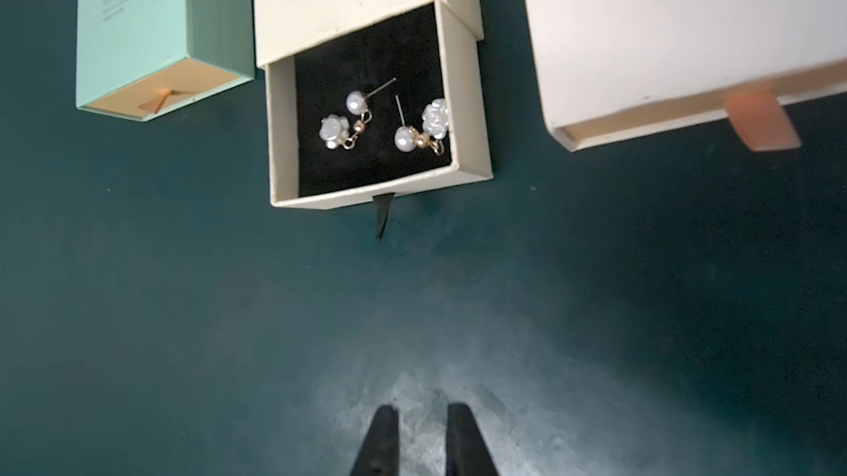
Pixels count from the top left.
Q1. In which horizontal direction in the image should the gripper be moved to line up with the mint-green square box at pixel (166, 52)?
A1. Left

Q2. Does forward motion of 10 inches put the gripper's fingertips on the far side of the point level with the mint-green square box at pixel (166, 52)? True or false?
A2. True

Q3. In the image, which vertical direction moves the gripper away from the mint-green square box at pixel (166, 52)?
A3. Down

